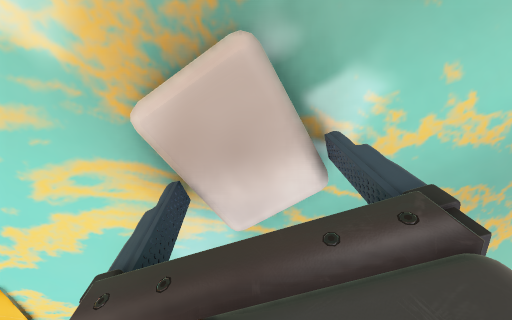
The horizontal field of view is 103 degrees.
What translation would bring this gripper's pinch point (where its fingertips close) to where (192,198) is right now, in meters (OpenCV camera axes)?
(-0.053, 0.027, 0.024)

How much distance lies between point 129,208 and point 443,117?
10.54 inches

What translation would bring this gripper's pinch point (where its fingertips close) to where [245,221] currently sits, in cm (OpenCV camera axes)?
(-0.6, 4.0, 0.1)

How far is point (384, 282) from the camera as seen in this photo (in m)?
0.043

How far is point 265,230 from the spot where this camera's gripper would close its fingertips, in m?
0.079

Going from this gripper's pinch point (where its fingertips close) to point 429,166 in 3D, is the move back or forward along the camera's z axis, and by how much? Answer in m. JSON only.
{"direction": "forward", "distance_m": 0.026}

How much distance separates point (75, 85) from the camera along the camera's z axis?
131 mm

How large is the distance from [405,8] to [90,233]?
297mm

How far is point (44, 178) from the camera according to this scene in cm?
15.8

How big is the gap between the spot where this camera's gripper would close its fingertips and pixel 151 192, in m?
0.090

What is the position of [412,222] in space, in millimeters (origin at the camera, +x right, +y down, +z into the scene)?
(40, 16, 52)

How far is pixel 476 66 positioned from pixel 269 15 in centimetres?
15.0

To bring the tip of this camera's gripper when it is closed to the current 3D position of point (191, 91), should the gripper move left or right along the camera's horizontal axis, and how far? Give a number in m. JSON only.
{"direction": "left", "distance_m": 0.033}

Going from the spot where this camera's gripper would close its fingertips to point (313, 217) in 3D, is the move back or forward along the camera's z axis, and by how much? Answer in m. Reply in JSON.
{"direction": "forward", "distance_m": 0.044}

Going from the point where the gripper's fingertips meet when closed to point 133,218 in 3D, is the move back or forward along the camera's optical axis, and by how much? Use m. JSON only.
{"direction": "forward", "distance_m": 0.029}

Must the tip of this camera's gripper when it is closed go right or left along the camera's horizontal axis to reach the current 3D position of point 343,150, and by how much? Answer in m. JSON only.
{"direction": "right", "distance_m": 0.052}

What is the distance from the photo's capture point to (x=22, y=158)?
0.150m

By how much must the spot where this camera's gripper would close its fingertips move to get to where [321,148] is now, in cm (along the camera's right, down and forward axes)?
(5.5, -1.6, 1.1)

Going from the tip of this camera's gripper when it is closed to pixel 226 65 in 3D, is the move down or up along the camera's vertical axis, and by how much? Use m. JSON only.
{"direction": "up", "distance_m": 0.055}

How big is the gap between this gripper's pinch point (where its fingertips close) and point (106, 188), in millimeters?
122
